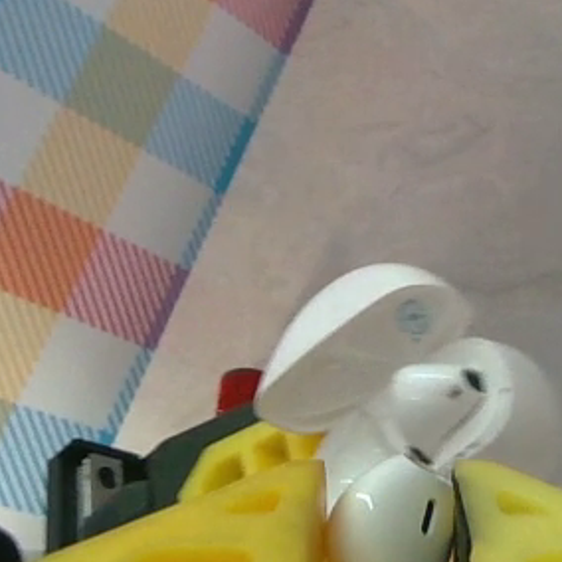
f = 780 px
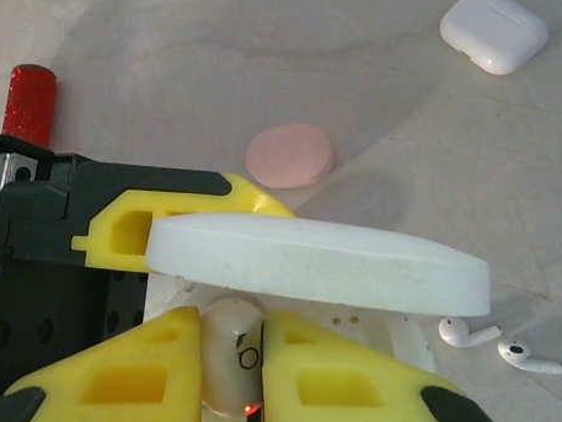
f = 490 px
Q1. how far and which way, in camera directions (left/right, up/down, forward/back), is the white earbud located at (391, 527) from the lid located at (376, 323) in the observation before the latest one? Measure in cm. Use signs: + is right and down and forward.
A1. [0, 1, -5]

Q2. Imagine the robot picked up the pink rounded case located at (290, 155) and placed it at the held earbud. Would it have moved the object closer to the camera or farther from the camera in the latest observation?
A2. closer

